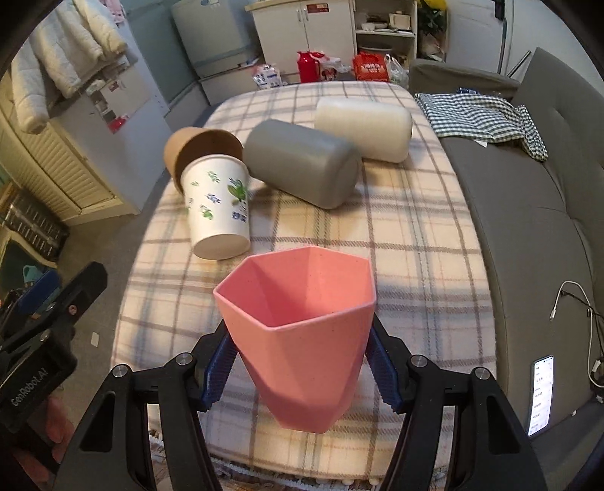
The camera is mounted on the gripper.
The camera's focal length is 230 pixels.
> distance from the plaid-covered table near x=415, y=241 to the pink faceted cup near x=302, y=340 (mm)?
168
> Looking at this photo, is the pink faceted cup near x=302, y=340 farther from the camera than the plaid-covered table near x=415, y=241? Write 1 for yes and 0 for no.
0
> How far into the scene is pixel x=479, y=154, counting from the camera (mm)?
498
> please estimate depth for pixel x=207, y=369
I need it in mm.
69
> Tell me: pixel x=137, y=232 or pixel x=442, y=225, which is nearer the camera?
pixel x=442, y=225
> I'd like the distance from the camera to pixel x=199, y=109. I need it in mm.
1519
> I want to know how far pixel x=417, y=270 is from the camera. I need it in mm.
185
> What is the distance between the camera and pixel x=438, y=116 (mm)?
575
